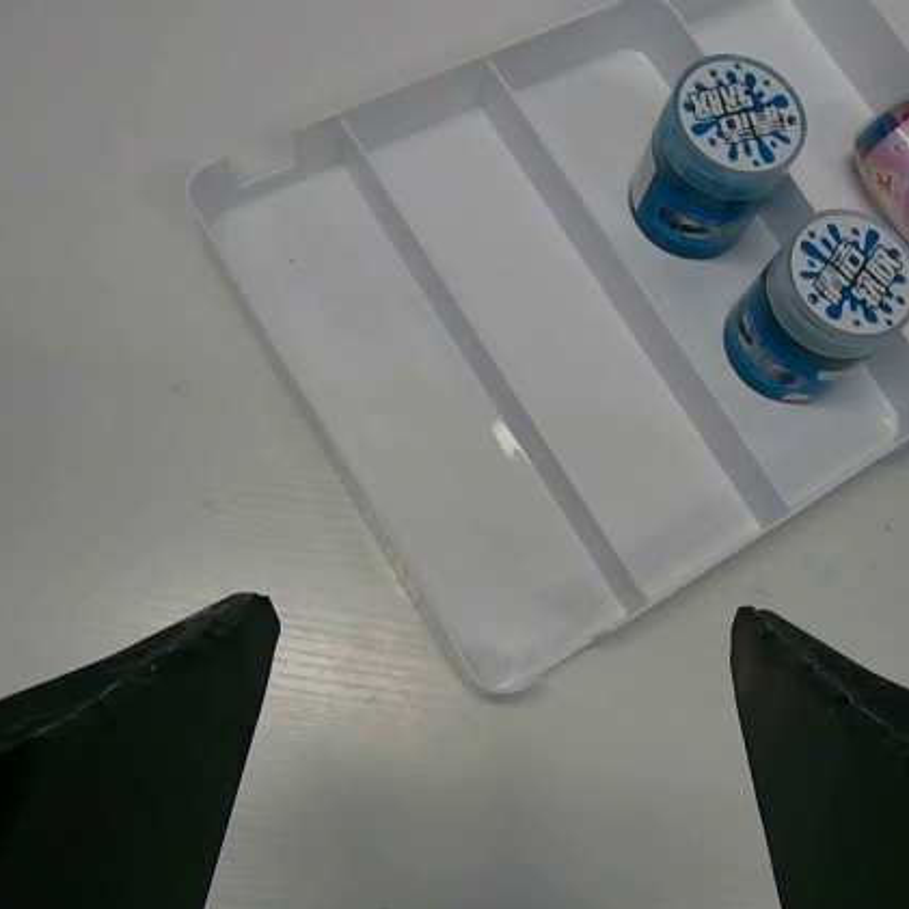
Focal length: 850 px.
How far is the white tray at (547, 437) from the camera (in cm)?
42.0
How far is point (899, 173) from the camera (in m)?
0.439
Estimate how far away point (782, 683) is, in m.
0.118
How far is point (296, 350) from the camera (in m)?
0.387
